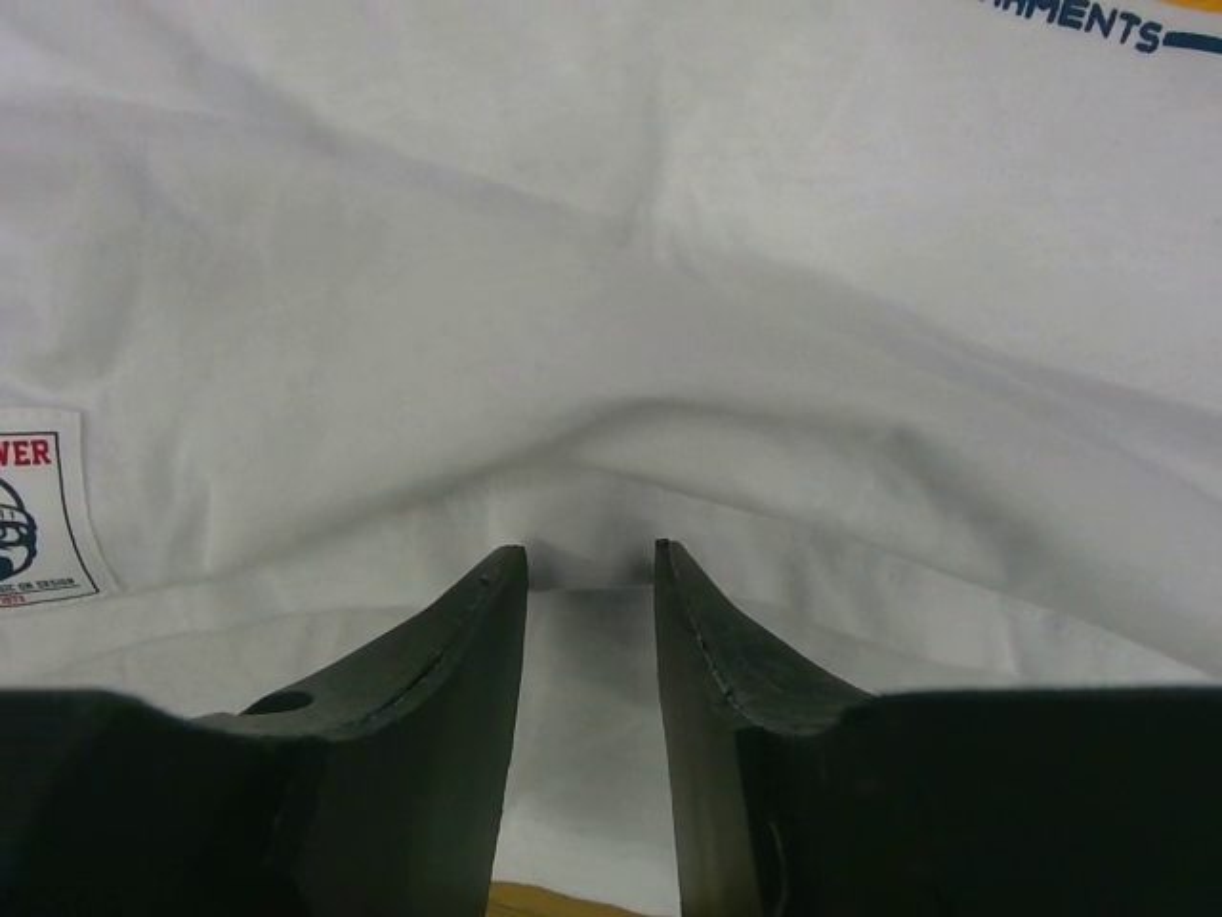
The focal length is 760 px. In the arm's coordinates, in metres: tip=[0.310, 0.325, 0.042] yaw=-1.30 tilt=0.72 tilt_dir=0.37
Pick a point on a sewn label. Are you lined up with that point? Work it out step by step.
Sewn label: at (48, 549)
Where the gripper would land if lowered vertically: (591, 553)
Offset right in the image ≈ -0.105 m
Offset up in the image ≈ 0.004 m
Image right, in the arm's axes = (cos(yaw), sin(yaw)) = (cos(-1.30), sin(-1.30)) = (0.267, -0.964)
Image up, in the arm's axes = (-sin(yaw), cos(yaw)) = (0.964, 0.267)
Move = offset right * image right + offset up * image up = -0.105 * (0.267, -0.964) + 0.004 * (0.964, 0.267) = (-0.024, 0.102) m
Goal = tip + move = (0.310, 0.325) + (-0.024, 0.102) = (0.286, 0.427) m
Distance to move = sqrt((-0.024)^2 + 0.102^2) = 0.105 m
Lined up (within 0.02 m)? 0.105 >= 0.02, so no
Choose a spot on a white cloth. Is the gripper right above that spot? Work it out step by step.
White cloth: at (825, 295)
Where the gripper would land if lowered vertically: (591, 553)
Offset right in the image ≈ 0.044 m
Offset up in the image ≈ 0.051 m
Image right, in the arm's axes = (cos(yaw), sin(yaw)) = (cos(-1.30), sin(-1.30)) = (0.267, -0.964)
Image up, in the arm's axes = (-sin(yaw), cos(yaw)) = (0.964, 0.267)
Move = offset right * image right + offset up * image up = 0.044 * (0.267, -0.964) + 0.051 * (0.964, 0.267) = (0.061, -0.029) m
Goal = tip + move = (0.310, 0.325) + (0.061, -0.029) = (0.371, 0.296) m
Distance to move = sqrt(0.061^2 + (-0.029)^2) = 0.068 m
Lined up (within 0.02 m)? 0.068 >= 0.02, so no
